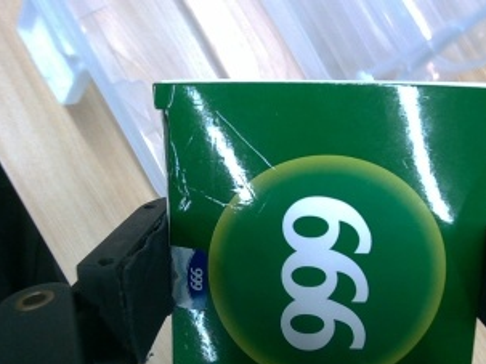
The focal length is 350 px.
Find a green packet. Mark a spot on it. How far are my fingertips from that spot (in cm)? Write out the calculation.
Where the fingertips would meet: at (312, 212), depth ≈ 11.2 cm
Green packet: at (329, 173), depth ≈ 7.8 cm
Forward = object depth - fingertip depth = 7.8 - 11.2 = -3.4 cm
Right of the fingertips ≈ 0.1 cm
Down from the fingertips ≈ -1.1 cm
Straight-line distance = √(forward² + right² + down²) = √((-3.4)² + 0.1² + (-1.1)²) = 3.6 cm
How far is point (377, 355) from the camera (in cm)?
8.4
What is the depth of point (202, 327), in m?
0.086
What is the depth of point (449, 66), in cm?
33.7
